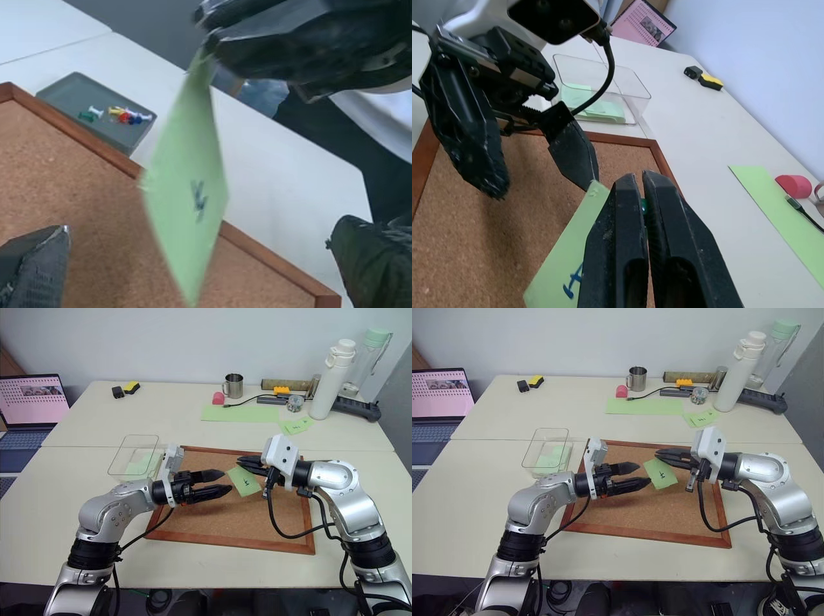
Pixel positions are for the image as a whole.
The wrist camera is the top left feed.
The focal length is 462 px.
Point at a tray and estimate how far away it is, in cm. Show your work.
Location: (70, 95)
Edges: (57, 81), (143, 136)
Size in the image = √((143 - 57)² + (136 - 81)²) = 102 px
Real size ≈ 9.5 cm
Distance from the camera = focal length · real size / size in the image = 462 · 9.5 / 102 = 43.0 cm
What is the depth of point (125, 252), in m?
0.263
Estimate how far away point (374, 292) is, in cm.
8.4
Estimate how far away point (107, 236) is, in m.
0.268
